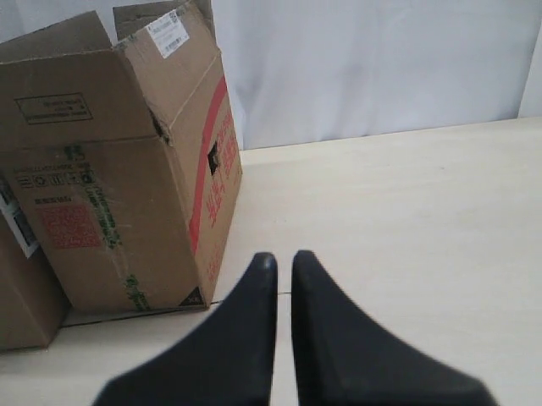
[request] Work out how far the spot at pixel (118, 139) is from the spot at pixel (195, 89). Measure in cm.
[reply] ~10 centimetres
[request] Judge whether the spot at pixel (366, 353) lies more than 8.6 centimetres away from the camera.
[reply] no
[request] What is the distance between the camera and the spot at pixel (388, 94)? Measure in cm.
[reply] Roughly 64 centimetres.
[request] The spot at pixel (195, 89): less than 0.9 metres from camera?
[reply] yes
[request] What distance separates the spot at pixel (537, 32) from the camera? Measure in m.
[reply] I'd say 0.60 metres.
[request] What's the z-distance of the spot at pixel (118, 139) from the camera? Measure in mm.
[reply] It's about 294 millimetres away.
